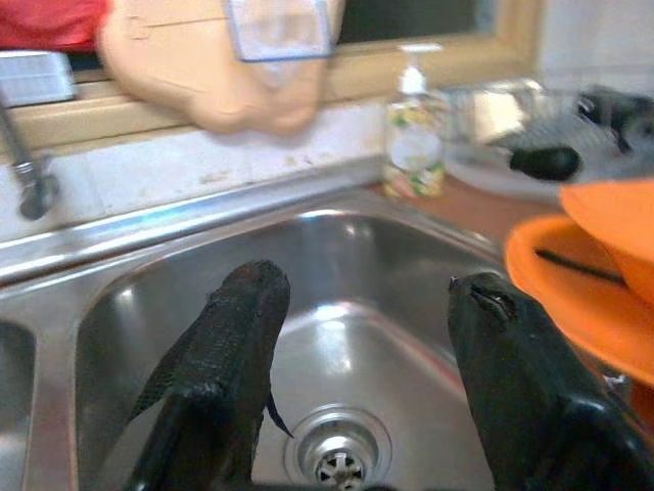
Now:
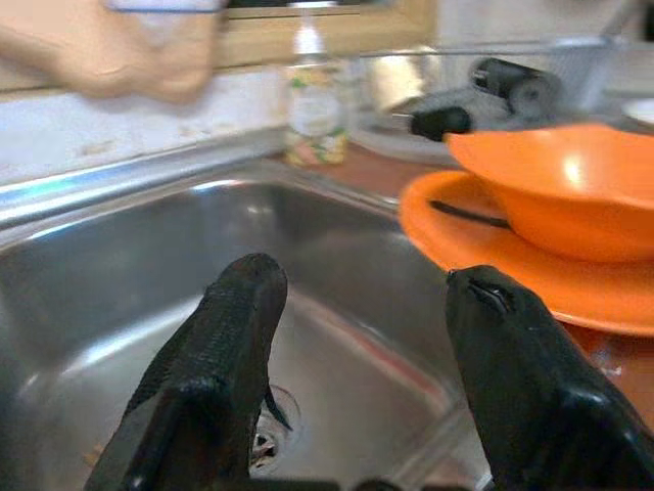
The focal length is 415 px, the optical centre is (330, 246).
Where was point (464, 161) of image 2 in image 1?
[578, 218]
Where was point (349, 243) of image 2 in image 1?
[445, 280]
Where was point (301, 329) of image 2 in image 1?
[390, 358]
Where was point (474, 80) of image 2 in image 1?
[580, 110]
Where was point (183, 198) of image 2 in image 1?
[286, 226]
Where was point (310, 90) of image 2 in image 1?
[411, 127]
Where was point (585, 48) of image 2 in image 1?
out of view
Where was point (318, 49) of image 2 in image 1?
[421, 89]
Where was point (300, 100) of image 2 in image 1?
[401, 137]
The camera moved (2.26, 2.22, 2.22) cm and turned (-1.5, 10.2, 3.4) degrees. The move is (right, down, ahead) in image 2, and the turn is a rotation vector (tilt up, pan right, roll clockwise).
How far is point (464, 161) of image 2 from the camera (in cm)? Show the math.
Match in image 1: (578, 218)
Lens distortion: small
Corrected for the turn = (578, 218) rotated by (1.5, -10.2, -3.4) degrees = (485, 198)
Shift in y = 198 − 161 = 37 px
Pixels from centre = 198 − 246 = -48 px
Depth = (focal length × move down − pixels from centre × move ahead) / shift = (415 × 2.22 − (-48) × 2.22) / 37 = (921.3 − (-106.56)) / 37 = 1027.86 / 37 = 27.8 cm
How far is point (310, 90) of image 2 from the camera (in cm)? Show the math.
Match in image 1: (411, 127)
Lens distortion: small
Corrected for the turn = (411, 127) rotated by (1.5, -10.2, -3.4) degrees = (329, 115)
Shift in y = 115 − 90 = 25 px
Pixels from centre = 115 − 246 = -131 px
Depth = (focal length × move down − pixels from centre × move ahead) / shift = (415 × 2.22 − (-131) × 2.22) / 25 = (921.3 − (-290.82)) / 25 = 1212.12 / 25 = 48.5 cm
